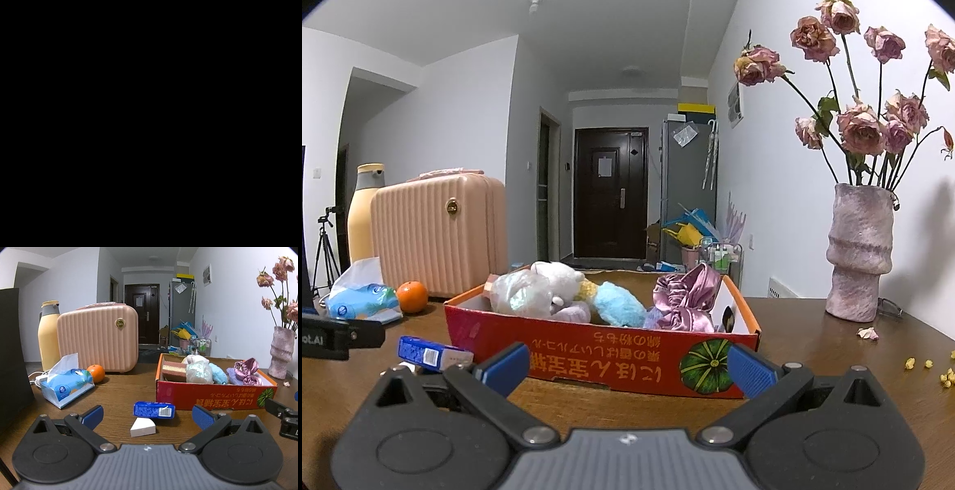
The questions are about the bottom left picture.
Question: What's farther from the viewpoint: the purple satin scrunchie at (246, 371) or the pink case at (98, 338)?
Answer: The pink case.

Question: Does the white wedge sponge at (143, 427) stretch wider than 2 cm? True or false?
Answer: True.

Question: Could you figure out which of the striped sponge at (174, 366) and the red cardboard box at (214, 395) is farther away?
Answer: The striped sponge.

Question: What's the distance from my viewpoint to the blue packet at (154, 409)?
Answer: Around 24.7 cm.

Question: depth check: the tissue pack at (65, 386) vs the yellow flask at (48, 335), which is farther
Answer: The yellow flask.

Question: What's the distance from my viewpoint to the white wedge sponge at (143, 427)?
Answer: Around 22.9 cm.

